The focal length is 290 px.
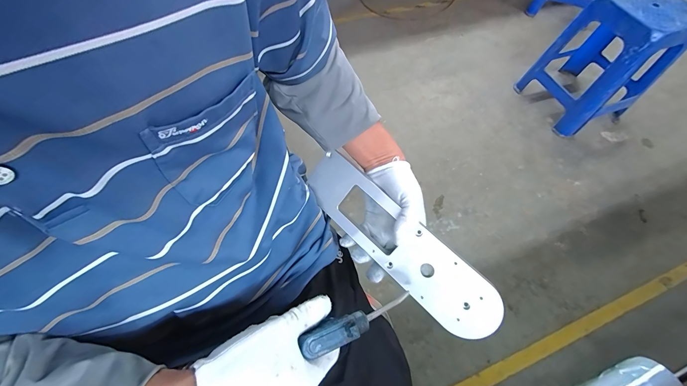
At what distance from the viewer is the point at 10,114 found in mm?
139

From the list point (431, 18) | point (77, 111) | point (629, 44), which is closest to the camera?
point (77, 111)

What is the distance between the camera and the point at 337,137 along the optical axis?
39.0 centimetres

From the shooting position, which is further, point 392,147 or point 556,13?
point 556,13

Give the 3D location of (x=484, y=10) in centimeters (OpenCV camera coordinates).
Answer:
(75.7, -98.5, 156.0)

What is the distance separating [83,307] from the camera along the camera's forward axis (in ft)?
0.799

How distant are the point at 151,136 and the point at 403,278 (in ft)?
1.047

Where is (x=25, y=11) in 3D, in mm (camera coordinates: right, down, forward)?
(-140, -80, 127)

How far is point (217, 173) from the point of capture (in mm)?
273

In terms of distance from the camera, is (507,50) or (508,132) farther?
(507,50)

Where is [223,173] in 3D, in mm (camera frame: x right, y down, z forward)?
(-115, -18, 278)

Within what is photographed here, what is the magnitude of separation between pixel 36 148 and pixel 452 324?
1.329 feet

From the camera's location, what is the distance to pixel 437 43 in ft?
4.794

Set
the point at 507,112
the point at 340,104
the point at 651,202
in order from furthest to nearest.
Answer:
the point at 507,112
the point at 651,202
the point at 340,104

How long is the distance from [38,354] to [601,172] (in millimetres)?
1471

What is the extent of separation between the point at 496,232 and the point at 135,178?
3.437 ft

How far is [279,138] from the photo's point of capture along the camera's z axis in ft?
1.065

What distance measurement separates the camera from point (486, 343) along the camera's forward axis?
81.4 centimetres

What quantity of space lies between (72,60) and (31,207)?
0.085 meters

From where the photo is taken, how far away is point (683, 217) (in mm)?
962

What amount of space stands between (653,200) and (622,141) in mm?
262

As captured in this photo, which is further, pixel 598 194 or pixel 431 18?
pixel 431 18

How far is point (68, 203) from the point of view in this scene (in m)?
0.179
